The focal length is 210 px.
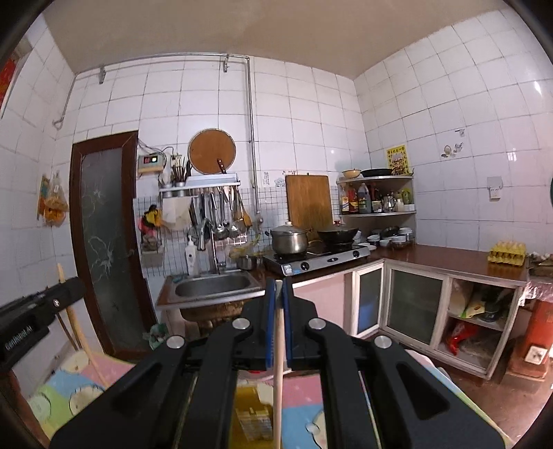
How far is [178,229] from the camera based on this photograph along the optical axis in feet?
4.393

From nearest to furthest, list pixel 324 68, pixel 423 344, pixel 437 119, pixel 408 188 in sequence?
1. pixel 423 344
2. pixel 437 119
3. pixel 408 188
4. pixel 324 68

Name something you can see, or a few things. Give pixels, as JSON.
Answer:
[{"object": "yellow holder", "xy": [249, 418]}, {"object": "egg tray", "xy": [507, 254]}]

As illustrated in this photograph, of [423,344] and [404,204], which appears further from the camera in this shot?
[404,204]

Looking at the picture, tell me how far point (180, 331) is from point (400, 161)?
90.32 inches

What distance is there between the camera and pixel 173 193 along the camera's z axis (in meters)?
1.331

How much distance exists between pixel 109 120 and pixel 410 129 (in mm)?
2646

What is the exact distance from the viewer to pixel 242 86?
1569 mm

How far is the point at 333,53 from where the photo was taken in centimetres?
155.8

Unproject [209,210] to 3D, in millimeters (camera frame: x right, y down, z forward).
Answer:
(-476, -112, 1451)

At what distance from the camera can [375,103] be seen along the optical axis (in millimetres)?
1883

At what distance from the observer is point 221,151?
4.980 feet

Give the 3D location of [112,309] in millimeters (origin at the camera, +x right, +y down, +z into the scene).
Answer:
(-1331, 668, 1242)

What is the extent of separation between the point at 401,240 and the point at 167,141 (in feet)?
6.755

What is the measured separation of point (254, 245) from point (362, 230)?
1113 millimetres

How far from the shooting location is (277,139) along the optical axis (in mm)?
1713

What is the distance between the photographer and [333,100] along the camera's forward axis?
1949 mm

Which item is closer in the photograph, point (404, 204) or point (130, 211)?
point (130, 211)
